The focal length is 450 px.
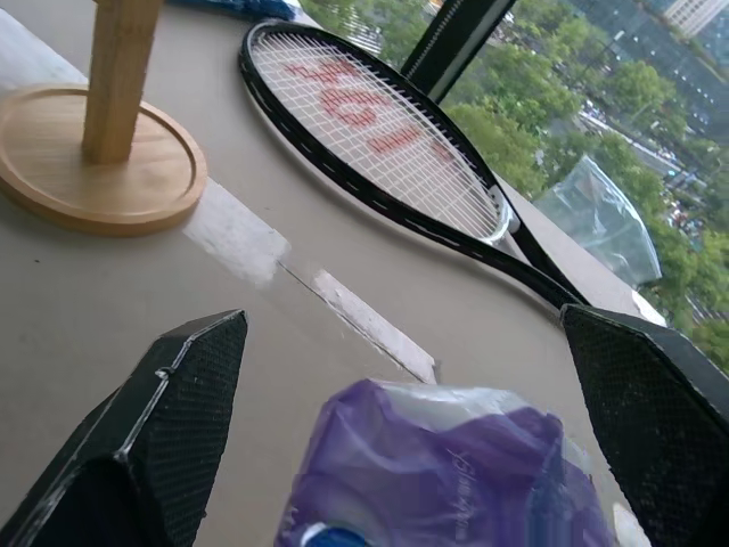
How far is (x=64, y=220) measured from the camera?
0.726ft

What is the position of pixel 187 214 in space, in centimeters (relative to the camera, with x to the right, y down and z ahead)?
(-10.2, -3.5, 26.8)

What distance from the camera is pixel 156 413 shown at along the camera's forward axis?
0.064 metres

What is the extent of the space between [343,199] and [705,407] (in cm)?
31.7

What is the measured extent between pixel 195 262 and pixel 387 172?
211 millimetres

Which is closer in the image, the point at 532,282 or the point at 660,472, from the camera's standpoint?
the point at 660,472

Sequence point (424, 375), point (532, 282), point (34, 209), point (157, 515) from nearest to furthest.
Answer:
point (157, 515) → point (34, 209) → point (424, 375) → point (532, 282)

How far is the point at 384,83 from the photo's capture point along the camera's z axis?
0.507 m

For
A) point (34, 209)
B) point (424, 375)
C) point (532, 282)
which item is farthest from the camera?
point (532, 282)

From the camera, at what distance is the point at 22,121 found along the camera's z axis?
242 mm

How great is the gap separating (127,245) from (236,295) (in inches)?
2.47

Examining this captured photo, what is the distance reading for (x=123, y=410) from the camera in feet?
0.207

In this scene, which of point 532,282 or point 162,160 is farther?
point 532,282

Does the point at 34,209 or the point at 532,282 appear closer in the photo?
the point at 34,209

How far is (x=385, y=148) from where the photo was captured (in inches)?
16.72

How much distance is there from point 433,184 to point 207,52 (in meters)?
0.232

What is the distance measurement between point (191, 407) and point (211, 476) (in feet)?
0.056

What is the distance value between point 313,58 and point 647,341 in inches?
17.94

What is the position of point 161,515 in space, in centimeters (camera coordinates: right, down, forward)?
(-2.8, 3.5, 6.4)

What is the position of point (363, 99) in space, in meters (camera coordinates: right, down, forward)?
(0.006, -0.177, 0.458)

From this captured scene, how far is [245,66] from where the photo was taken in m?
0.378

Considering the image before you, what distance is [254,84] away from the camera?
14.45 inches

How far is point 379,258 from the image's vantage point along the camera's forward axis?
1.133ft
